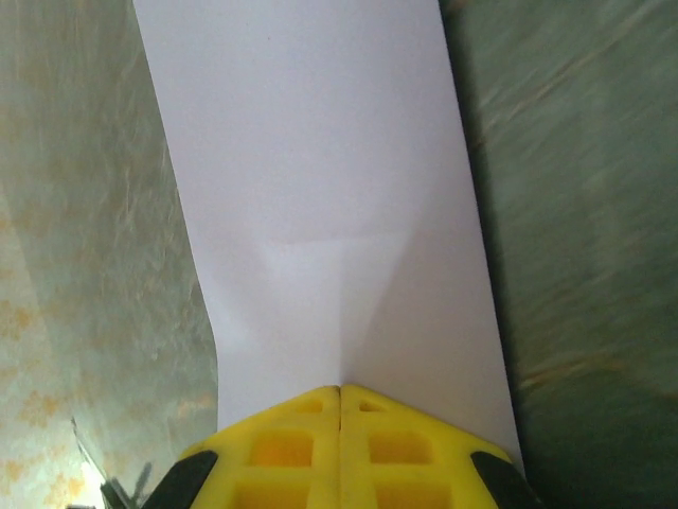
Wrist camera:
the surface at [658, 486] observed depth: 5.0 cm
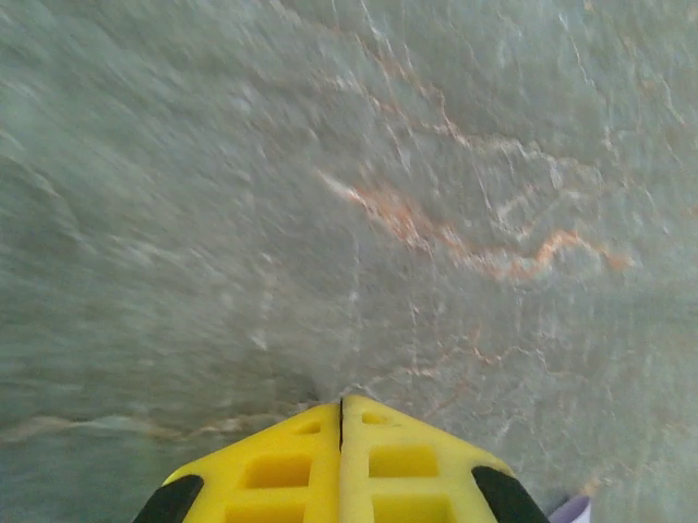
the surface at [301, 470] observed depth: 7.1 cm
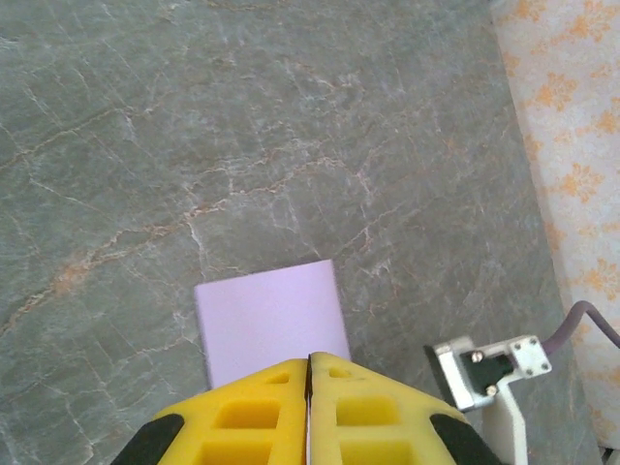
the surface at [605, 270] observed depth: 53.6 cm
